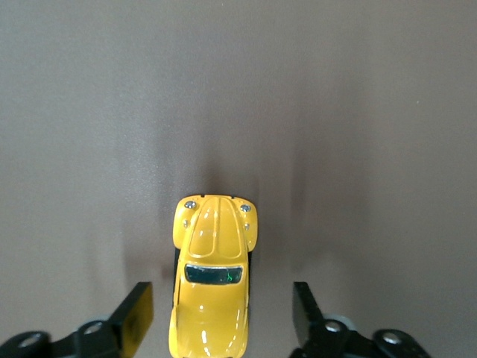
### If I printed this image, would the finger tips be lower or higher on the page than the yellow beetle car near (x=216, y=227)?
lower

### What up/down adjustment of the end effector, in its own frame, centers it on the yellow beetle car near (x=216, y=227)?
4.0 cm up

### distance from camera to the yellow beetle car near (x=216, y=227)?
15.2 cm

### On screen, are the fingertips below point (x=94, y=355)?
no

